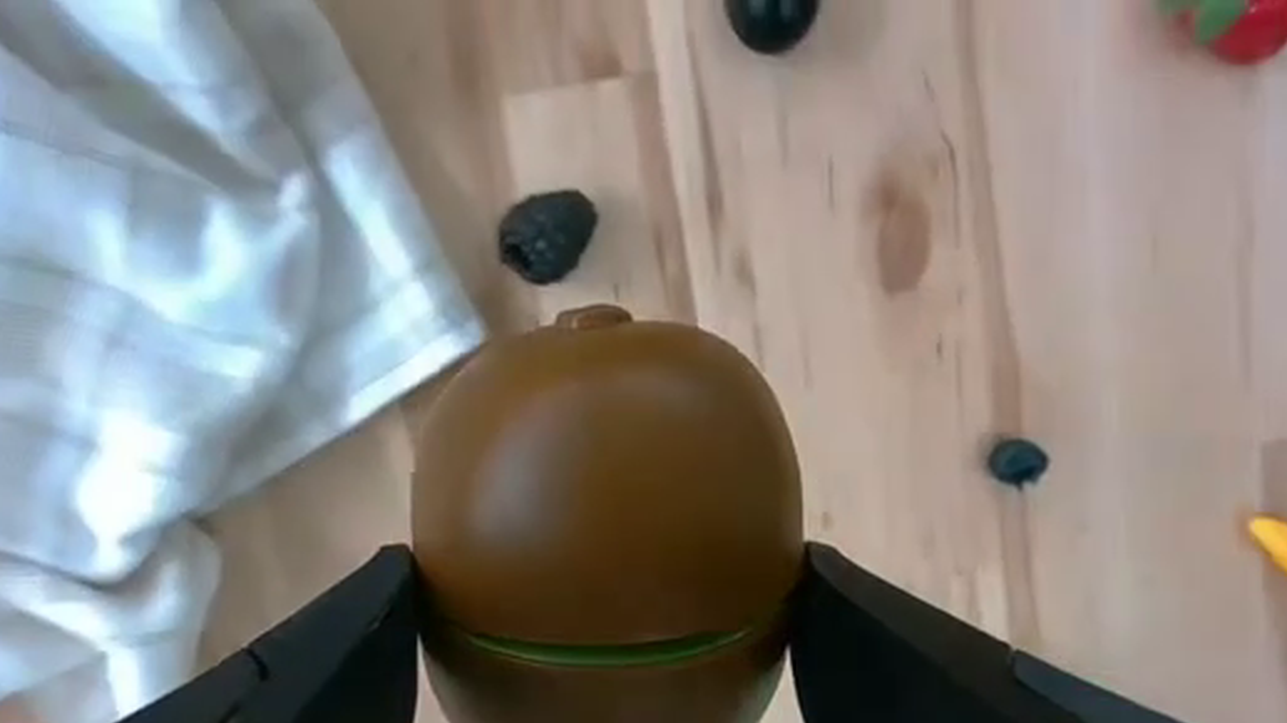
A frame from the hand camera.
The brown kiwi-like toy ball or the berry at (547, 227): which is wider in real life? the brown kiwi-like toy ball
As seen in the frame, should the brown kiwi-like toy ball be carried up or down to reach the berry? up
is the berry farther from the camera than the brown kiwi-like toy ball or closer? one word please farther
